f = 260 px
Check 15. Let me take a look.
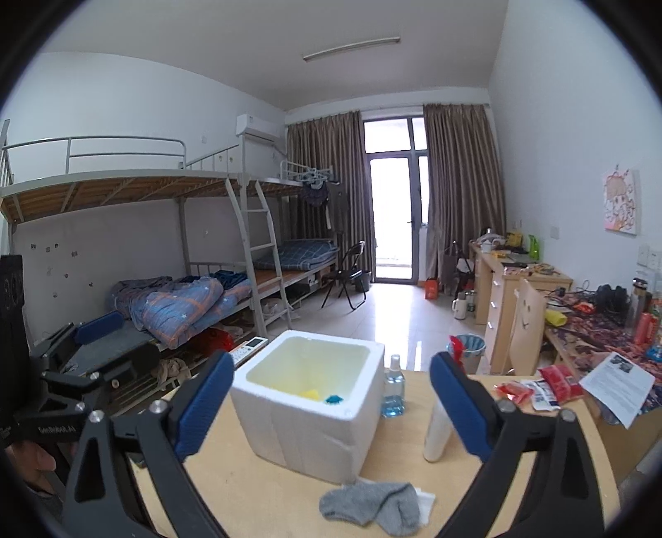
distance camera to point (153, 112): 1.71 metres.
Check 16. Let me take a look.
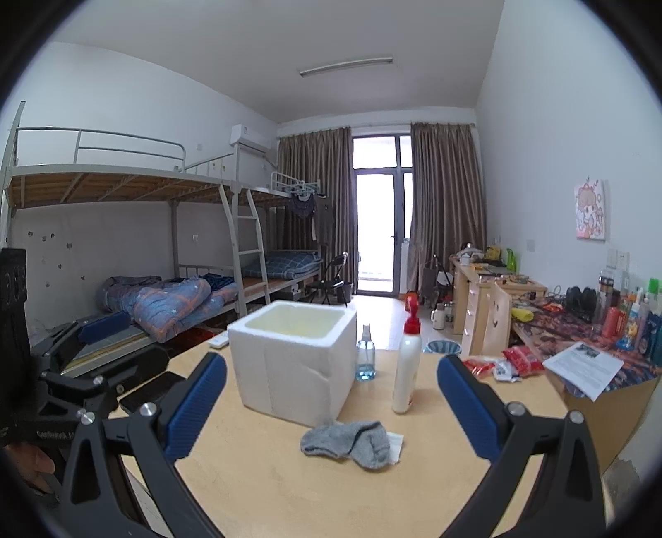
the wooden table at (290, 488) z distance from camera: 0.24 metres.
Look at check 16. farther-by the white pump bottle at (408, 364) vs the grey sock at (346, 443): 0.07 metres.
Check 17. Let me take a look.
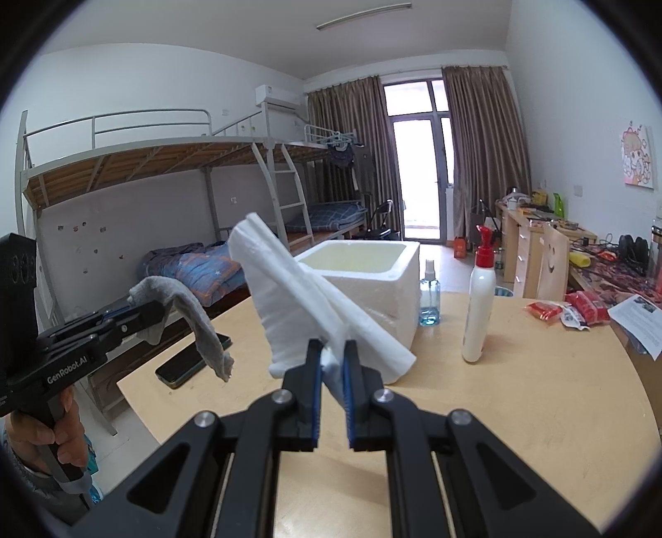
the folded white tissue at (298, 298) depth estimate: 0.10 metres.
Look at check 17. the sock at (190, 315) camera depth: 0.18 metres.
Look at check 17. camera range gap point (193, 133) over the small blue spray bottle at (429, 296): 1.69 metres.
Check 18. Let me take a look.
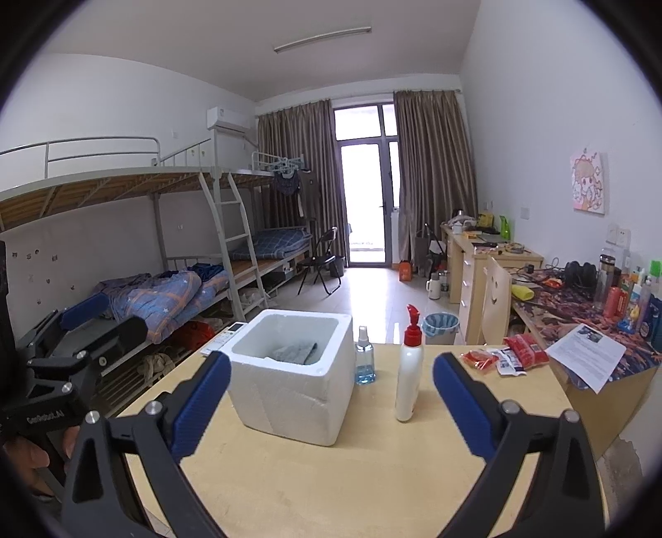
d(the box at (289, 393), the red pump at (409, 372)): 0.18 metres.
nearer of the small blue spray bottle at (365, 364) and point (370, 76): The small blue spray bottle at (365, 364).
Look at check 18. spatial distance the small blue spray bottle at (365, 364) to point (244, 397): 0.24 metres.
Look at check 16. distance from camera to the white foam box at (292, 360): 0.35 metres.
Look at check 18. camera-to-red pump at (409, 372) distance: 0.35 metres.
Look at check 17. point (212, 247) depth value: 2.00 metres.
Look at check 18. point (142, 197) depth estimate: 1.98 metres.
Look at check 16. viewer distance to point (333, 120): 3.65 metres.
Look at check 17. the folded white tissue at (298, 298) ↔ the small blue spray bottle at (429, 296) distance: 0.38 metres.
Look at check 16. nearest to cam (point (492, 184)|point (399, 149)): Point (492, 184).
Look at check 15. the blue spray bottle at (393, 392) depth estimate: 0.41 metres.
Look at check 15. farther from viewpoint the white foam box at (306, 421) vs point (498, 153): Point (498, 153).
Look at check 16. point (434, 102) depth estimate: 2.91 metres.
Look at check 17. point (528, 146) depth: 2.21 metres.
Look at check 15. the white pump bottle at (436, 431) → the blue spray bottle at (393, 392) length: 0.13 metres.
